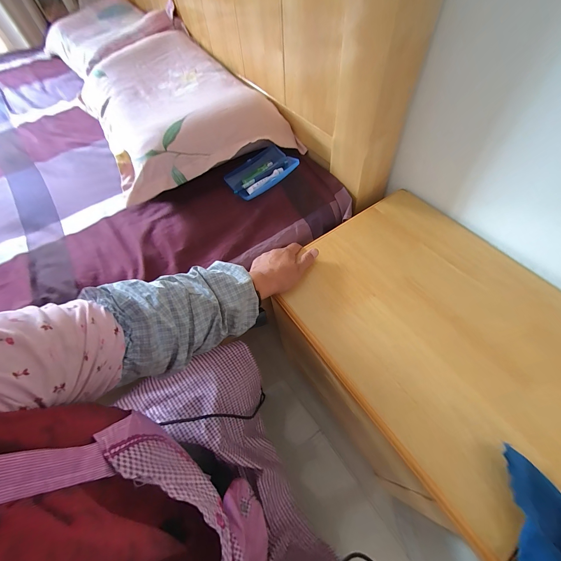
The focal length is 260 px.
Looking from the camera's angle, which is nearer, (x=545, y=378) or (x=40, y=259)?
(x=545, y=378)

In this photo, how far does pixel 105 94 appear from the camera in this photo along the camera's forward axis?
793mm

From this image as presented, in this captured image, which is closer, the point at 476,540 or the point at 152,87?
the point at 476,540

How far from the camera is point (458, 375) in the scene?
0.36 m

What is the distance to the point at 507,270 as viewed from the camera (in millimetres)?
448

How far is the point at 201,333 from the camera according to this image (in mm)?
343

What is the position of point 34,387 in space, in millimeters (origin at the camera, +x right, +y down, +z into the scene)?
(-186, 81, 205)

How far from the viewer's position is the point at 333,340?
420 mm

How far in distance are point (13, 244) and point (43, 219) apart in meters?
0.08

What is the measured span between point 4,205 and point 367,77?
0.85 meters

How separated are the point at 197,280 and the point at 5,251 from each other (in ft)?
1.67

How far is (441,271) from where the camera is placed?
46.0cm

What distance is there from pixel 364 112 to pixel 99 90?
79.9 cm

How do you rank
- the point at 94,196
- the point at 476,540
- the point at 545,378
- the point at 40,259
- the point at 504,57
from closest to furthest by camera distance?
the point at 476,540 < the point at 545,378 < the point at 504,57 < the point at 40,259 < the point at 94,196

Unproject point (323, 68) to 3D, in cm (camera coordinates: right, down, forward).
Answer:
(8.5, -41.7, 52.5)

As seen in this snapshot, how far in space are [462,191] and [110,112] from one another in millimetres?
896

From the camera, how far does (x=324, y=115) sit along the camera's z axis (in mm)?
566

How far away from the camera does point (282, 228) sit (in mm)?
554

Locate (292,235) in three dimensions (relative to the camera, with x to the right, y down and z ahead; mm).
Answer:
(27, -95, 554)

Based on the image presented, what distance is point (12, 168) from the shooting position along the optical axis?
0.72 m

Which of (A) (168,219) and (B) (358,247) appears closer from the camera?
(B) (358,247)

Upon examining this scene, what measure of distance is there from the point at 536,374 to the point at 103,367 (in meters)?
0.53

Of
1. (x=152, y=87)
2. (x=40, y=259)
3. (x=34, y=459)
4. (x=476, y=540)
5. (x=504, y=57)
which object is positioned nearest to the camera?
(x=34, y=459)
